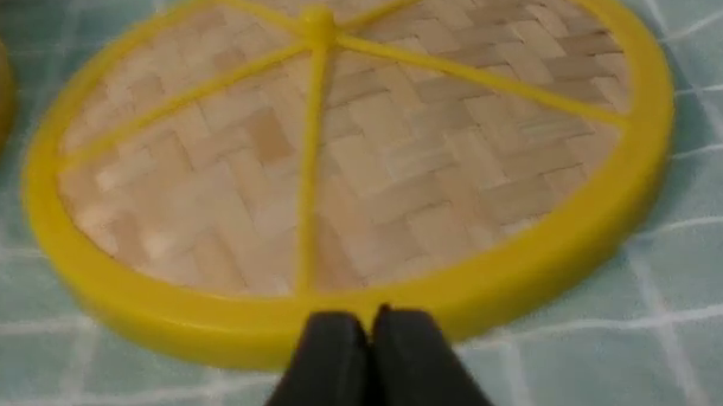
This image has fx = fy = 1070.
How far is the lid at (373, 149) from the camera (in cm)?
39.9
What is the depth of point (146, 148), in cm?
41.3
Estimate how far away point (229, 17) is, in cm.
48.0
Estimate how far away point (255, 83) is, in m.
0.418
